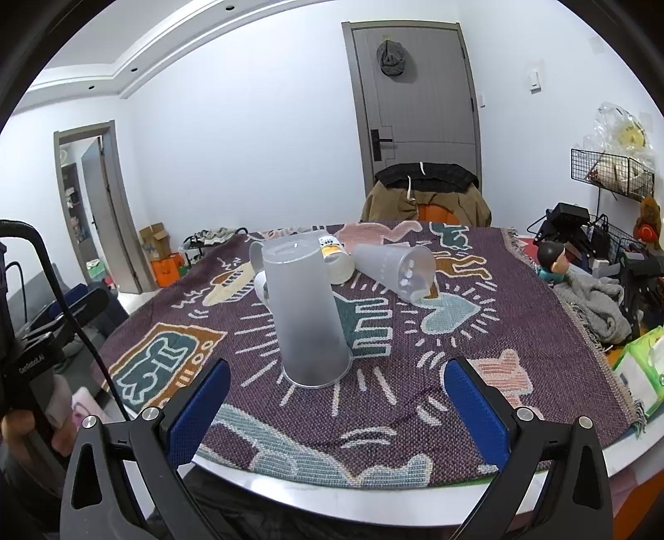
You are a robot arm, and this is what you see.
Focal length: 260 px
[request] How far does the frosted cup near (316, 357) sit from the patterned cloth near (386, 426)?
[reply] 9.9 cm
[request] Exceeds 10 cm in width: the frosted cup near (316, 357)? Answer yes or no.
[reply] no
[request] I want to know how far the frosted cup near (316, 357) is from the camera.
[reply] 25.6 cm
